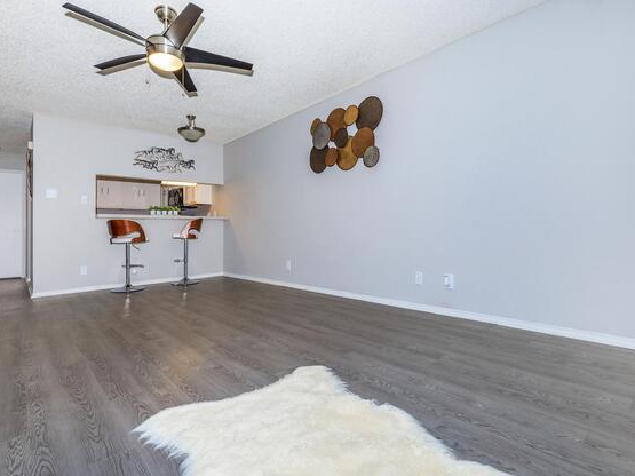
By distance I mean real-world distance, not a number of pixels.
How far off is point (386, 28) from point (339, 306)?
2681 millimetres

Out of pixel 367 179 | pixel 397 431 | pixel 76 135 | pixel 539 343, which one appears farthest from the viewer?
pixel 76 135

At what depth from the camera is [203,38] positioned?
3.01 meters

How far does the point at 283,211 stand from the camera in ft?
17.0

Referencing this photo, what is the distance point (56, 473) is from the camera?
1172 millimetres

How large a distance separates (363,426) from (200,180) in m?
5.77

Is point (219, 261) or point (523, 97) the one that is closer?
point (523, 97)

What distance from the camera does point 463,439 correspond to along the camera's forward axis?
128 cm

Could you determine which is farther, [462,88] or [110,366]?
[462,88]

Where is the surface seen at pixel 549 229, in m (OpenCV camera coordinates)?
(1.79, -0.06, 2.55)

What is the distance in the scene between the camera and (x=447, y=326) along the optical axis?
9.23ft

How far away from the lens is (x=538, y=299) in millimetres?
2612

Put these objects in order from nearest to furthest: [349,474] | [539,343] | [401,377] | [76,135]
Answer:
1. [349,474]
2. [401,377]
3. [539,343]
4. [76,135]

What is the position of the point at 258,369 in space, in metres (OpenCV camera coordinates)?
(-0.35, 0.77, 2.03)

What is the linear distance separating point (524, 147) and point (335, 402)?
2.44m

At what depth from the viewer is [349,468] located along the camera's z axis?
109 centimetres

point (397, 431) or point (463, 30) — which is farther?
point (463, 30)

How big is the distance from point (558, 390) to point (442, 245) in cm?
171

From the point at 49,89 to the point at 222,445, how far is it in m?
4.56

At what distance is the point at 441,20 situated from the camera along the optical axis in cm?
278

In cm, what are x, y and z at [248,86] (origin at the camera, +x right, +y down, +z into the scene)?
(-79, -177, 403)

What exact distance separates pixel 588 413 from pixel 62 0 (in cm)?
407

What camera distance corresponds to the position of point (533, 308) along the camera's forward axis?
2.64 m
